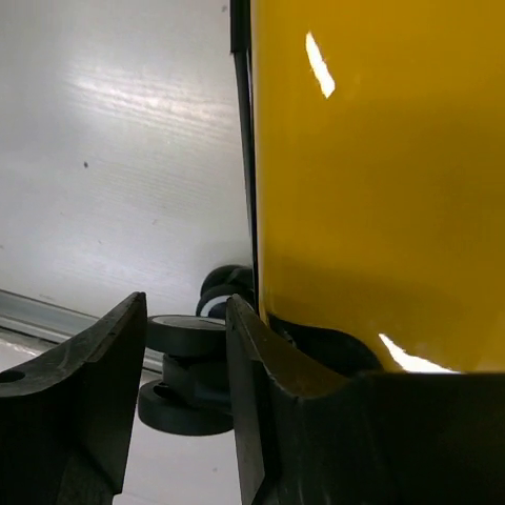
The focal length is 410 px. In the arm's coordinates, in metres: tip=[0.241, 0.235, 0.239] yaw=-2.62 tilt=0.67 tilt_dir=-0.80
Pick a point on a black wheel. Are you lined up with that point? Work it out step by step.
Black wheel: pixel (164, 410)
Spot straight below the gripper: (245, 217)
Offset right in the image ≈ -0.013 m
Offset up in the image ≈ -0.055 m
Image right, in the arm's axes = (cos(yaw), sin(yaw)) = (cos(-2.62), sin(-2.62)) = (-0.867, -0.498)
Image up, in the arm's axes = (-sin(yaw), cos(yaw)) = (0.498, -0.867)
Move = offset right × image right + offset up × image up = -0.013 × (-0.867, -0.498) + (-0.055) × (0.498, -0.867) = (-0.016, 0.054) m
New position = tip + move = (0.241, 0.235) + (-0.016, 0.054) = (0.225, 0.289) m
Length of the move = √((-0.016)² + 0.054²) = 0.056 m
Lined up (within 0.02 m)? 0.056 ≥ 0.02, so no
